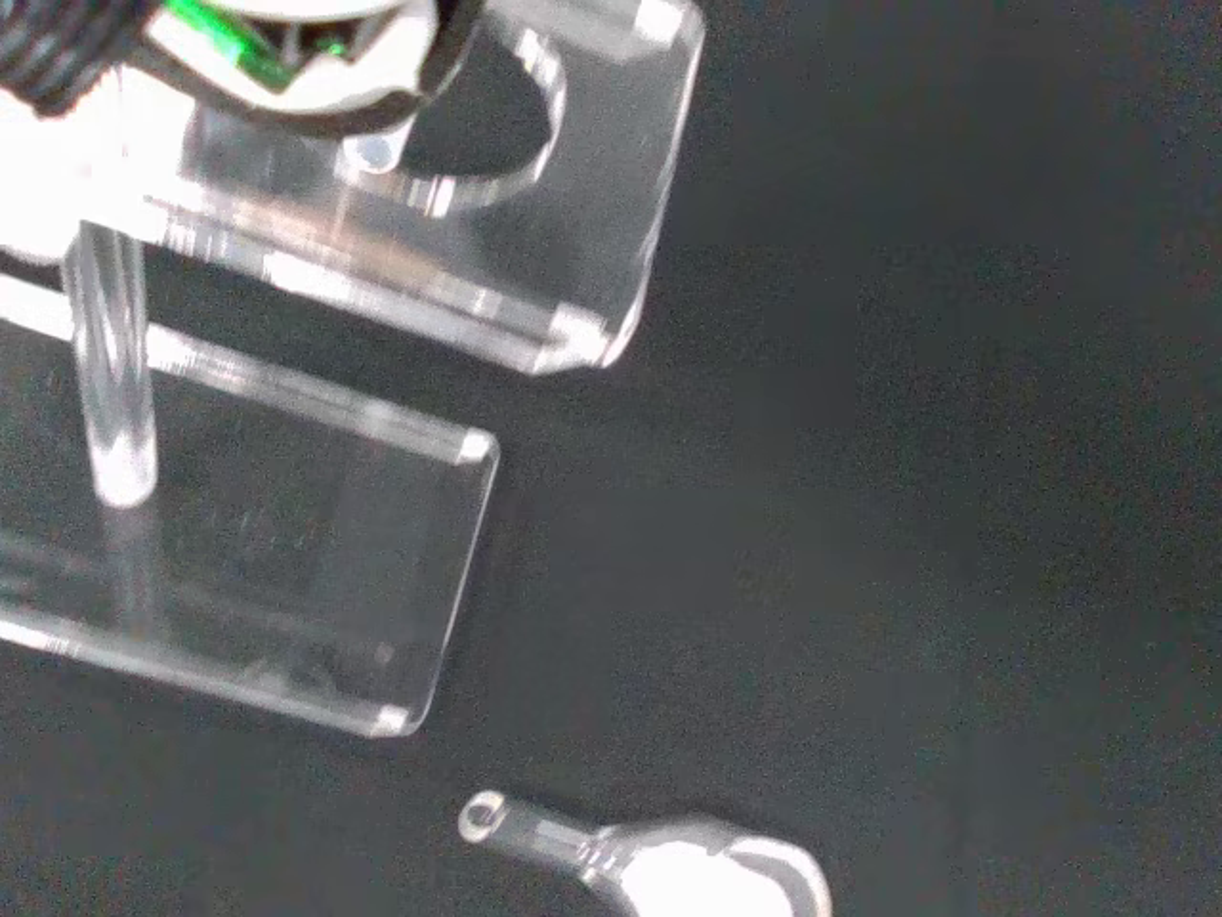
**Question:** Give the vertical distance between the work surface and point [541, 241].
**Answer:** About 7.3 inches.

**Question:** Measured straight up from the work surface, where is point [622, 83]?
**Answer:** About 7.4 inches.

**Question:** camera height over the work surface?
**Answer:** About 13.0 inches.

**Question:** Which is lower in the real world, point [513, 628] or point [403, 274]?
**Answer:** Point [513, 628].

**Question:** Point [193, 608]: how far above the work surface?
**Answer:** About 0.0 inches.

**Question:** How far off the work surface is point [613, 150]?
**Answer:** About 7.4 inches.

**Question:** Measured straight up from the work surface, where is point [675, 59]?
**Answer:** About 7.5 inches.

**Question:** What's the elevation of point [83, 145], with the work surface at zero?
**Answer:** About 7.1 inches.

